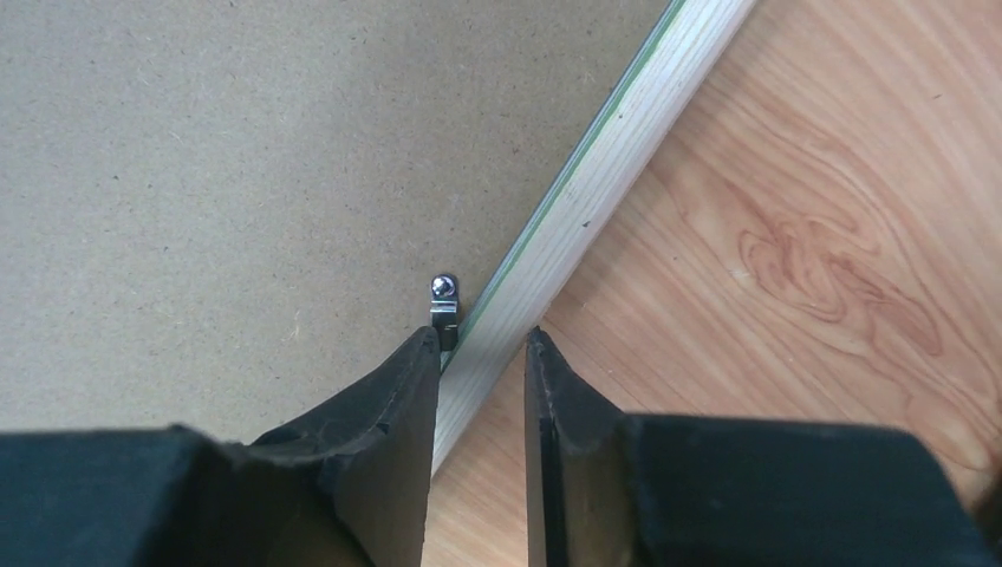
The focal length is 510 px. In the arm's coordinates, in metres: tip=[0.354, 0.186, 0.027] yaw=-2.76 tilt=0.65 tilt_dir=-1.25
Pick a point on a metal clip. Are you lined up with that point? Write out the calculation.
Metal clip: pixel (443, 284)
Going straight down, the gripper lands at: (475, 341)
Gap right in the picture ≈ -0.009 m
Gap up in the picture ≈ 0.018 m
Picture right, in the arm's axes = (cos(yaw), sin(yaw)) = (cos(-2.76), sin(-2.76)) = (-0.928, -0.372)
Picture up, in the arm's axes = (-sin(yaw), cos(yaw)) = (0.372, -0.928)
Move = gap right × picture right + gap up × picture up = -0.009 × (-0.928, -0.372) + 0.018 × (0.372, -0.928) = (0.015, -0.013) m
Goal = tip + move = (0.354, 0.186) + (0.015, -0.013) = (0.369, 0.173) m
Length of the move = √(0.015² + (-0.013)²) = 0.01985 m
Lined up (within 0.02 m)? 0.01985 < 0.02, so yes
